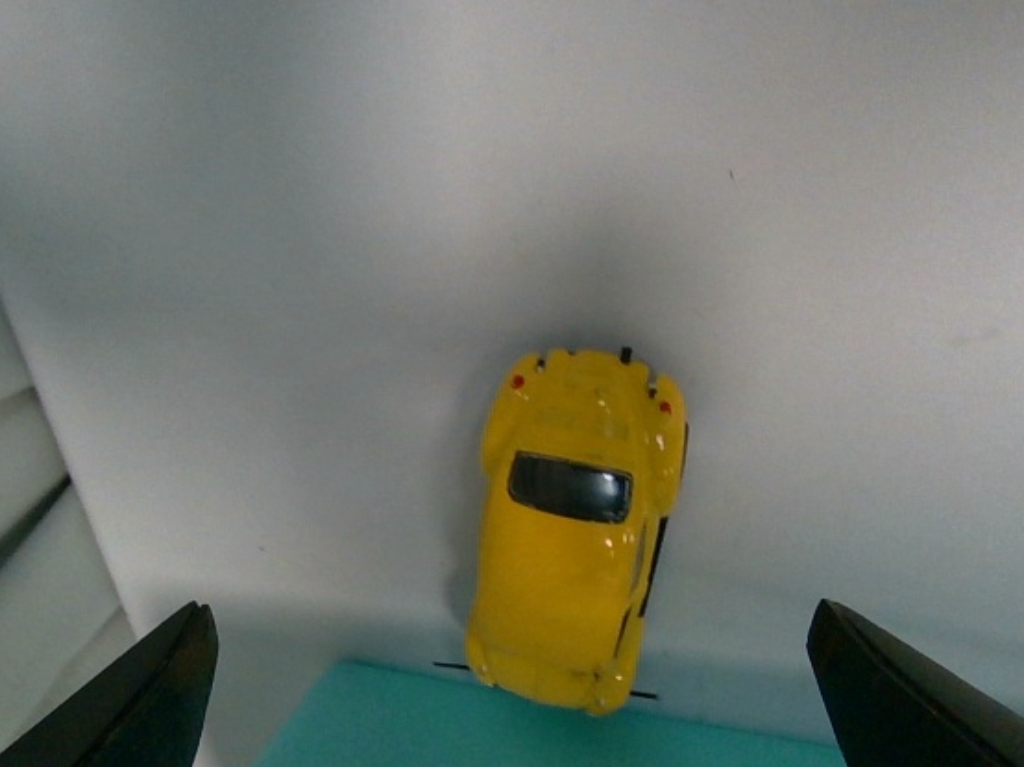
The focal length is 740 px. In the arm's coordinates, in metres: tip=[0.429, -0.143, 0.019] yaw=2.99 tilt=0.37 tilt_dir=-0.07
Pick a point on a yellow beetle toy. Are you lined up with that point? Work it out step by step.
Yellow beetle toy: pixel (581, 527)
Where the gripper would land: (588, 403)
Gap right in the picture ~ 0.004 m
Gap up in the picture ~ -0.021 m
Picture right, in the arm's axes = (cos(yaw), sin(yaw)) = (cos(2.99), sin(2.99)) = (-0.989, 0.151)
Picture up, in the arm's axes = (-sin(yaw), cos(yaw)) = (-0.151, -0.989)
Move = gap right * picture right + gap up * picture up = 0.004 * (-0.989, 0.151) + (-0.021) * (-0.151, -0.989) = (-0.001, 0.021) m
Target = tip + move = (0.429, -0.143) + (-0.001, 0.021) = (0.428, -0.122) m
Distance to move = sqrt((-0.001)**2 + 0.021**2) = 0.021 m
Lined up (within 0.02 m)? 0.021 >= 0.02, so no
